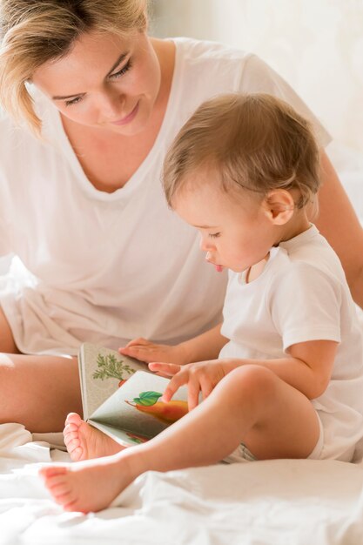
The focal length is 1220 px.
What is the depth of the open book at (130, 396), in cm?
126.5
